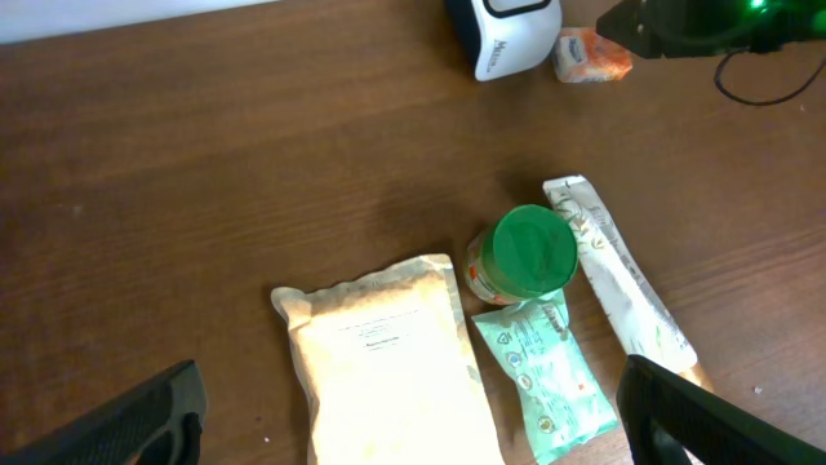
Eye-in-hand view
Q1. For alignment with the teal pouch, would you move the gripper left or right?
A1. right

Q2. For alignment with the packet at (382, 353), would you move the gripper left or right?
A2. left

Q3. What's the remaining forward stroke to the packet at (382, 353)?
A3. 7.1 inches

Q4. Before grasping, in my camera's picture, do I need to go up or down to point straight at the teal pouch?
A4. down

Q5. How far in front of the end effector tip, along its axis, is the teal pouch?
A5. 6.2 inches

